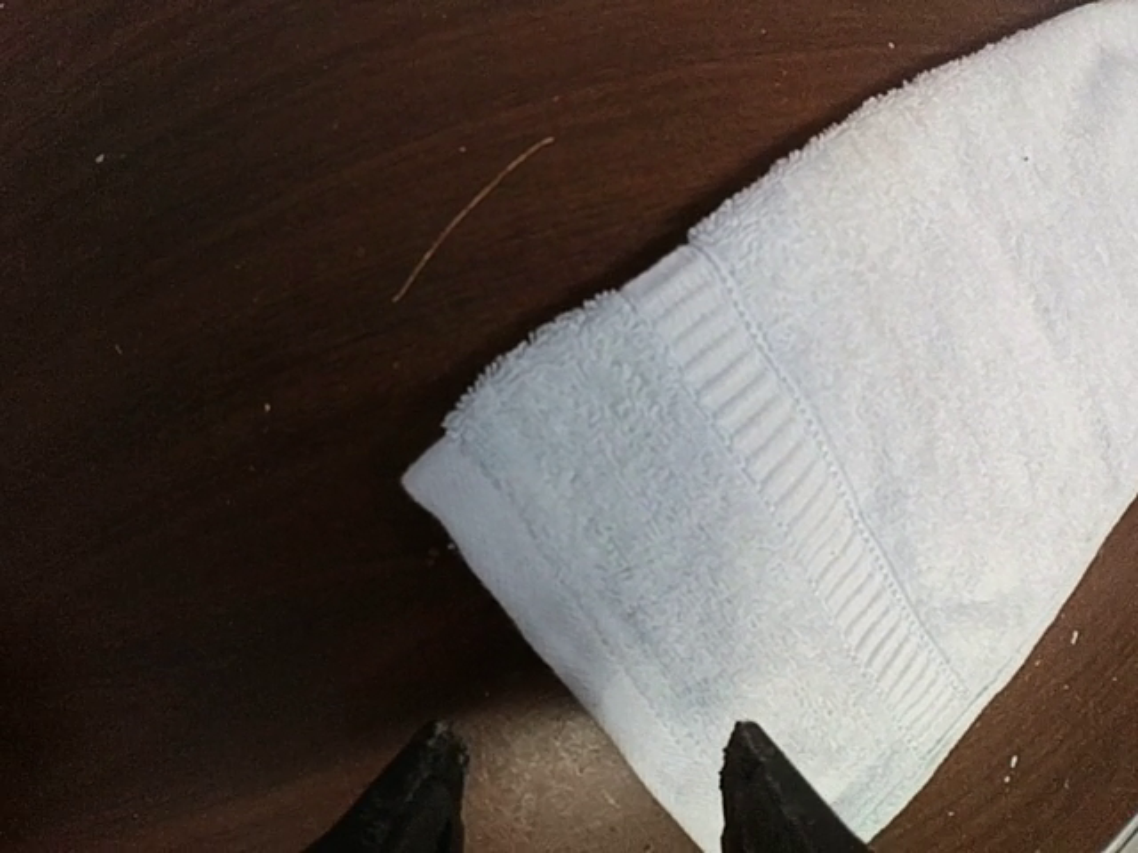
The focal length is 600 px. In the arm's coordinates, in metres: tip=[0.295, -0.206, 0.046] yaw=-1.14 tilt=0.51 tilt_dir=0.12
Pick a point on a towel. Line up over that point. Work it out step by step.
Towel: at (792, 487)
Spot straight below the gripper: (570, 704)
Error right in the picture ≈ 0.052 m
Error up in the picture ≈ 0.046 m
Picture right, in the arm's axes = (cos(yaw), sin(yaw)) = (cos(-1.14), sin(-1.14)) = (0.418, -0.909)
Picture up, in the arm's axes = (-sin(yaw), cos(yaw)) = (0.909, 0.418)
Move = error right × picture right + error up × picture up = 0.052 × (0.418, -0.909) + 0.046 × (0.909, 0.418) = (0.064, -0.028) m
Target = tip + move = (0.295, -0.206) + (0.064, -0.028) = (0.359, -0.234) m
Distance to move = √(0.064² + (-0.028)²) = 0.070 m
Already lined up (within 0.02 m)? 0.070 ≥ 0.02, so no
